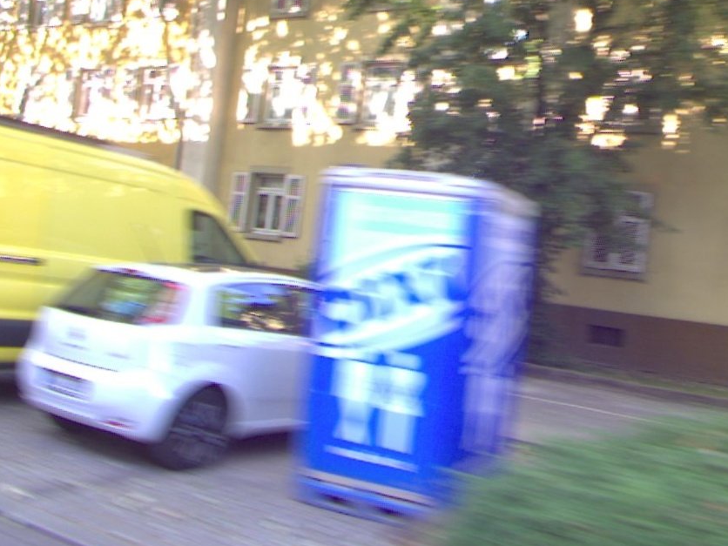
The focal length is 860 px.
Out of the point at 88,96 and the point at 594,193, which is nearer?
the point at 594,193

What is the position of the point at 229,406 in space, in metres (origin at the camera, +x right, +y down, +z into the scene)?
(-1.03, 1.00, 6.82)

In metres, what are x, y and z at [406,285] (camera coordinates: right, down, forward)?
(0.29, 0.08, 5.70)

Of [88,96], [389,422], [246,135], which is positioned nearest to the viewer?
[389,422]

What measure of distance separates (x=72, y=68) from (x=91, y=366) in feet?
80.6

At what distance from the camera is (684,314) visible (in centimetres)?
1655

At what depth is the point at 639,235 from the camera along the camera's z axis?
17150 mm

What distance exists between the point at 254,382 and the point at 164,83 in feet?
68.7

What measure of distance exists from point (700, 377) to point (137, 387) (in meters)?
13.0

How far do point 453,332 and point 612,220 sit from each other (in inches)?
373

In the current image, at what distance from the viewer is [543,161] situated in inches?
543

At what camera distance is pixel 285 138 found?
23.6 metres

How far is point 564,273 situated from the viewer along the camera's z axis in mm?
18229

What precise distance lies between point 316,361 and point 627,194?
1228 cm

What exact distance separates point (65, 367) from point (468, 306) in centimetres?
305

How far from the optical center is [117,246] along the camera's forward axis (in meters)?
8.91

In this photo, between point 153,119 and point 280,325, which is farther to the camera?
point 153,119

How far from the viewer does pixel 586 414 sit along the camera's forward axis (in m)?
10.7

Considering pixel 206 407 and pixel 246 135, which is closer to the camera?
pixel 206 407

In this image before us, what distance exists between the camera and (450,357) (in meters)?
5.51

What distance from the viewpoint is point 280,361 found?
7.09 m

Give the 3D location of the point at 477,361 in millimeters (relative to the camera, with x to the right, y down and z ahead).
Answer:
(761, 572, 5663)

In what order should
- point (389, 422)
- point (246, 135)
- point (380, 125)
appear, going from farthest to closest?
point (246, 135) > point (380, 125) > point (389, 422)
